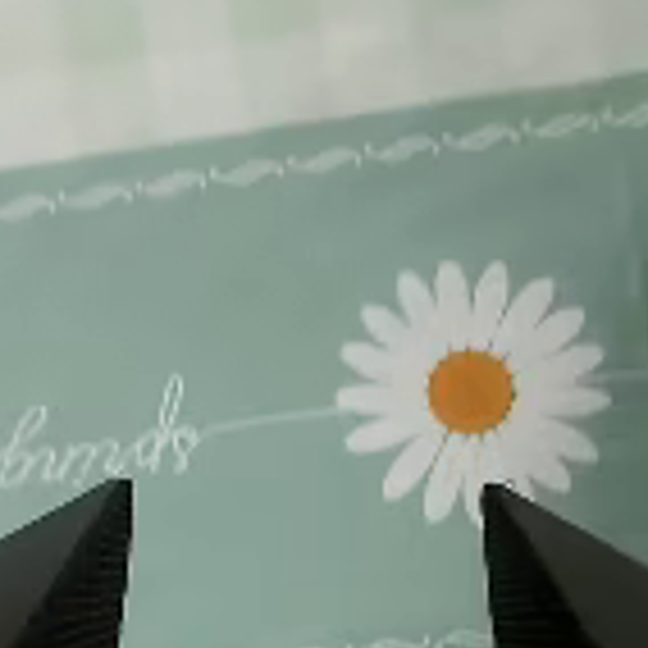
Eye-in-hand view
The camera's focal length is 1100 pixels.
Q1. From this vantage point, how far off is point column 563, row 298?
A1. 48.0 cm

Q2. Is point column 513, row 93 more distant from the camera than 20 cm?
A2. yes

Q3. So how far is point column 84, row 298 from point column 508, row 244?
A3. 19.1 cm

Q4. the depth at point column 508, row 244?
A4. 48.2 cm

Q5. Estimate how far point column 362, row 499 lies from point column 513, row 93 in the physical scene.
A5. 19.1 cm

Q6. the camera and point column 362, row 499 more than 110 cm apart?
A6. no

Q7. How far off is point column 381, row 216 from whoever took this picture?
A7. 48.5 cm

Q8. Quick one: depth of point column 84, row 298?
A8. 49.5 cm

